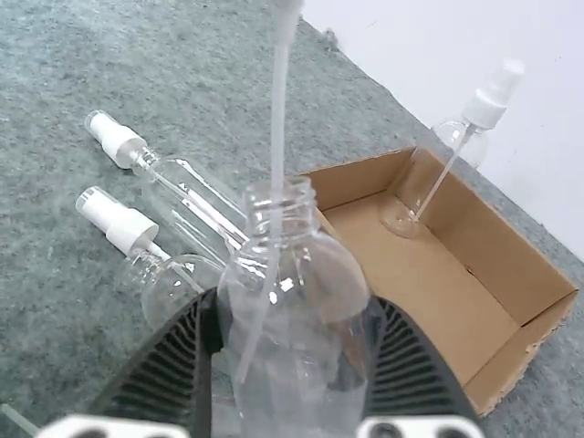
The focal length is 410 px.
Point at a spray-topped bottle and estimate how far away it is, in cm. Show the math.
Location: (465, 132)
Endpoints: (433, 126), (478, 165)
Span in the image = √((478 - 433)² + (165 - 126)²) = 60 px
Physical span ≈ 4.3 cm
Depth = focal length × physical span / span in the image = 410 × 4.3 / 60 = 29.4 cm
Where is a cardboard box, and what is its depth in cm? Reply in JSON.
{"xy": [479, 289], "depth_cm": 33.0}
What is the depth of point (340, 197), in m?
0.323
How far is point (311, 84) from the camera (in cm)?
46.2
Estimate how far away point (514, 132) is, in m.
0.435
